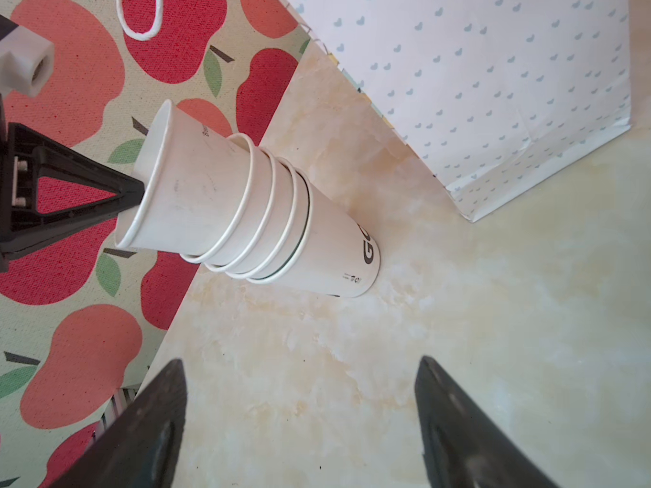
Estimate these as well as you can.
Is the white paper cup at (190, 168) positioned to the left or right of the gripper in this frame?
Looks like left.
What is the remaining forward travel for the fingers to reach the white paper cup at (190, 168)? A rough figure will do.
Estimated 0.10 metres.
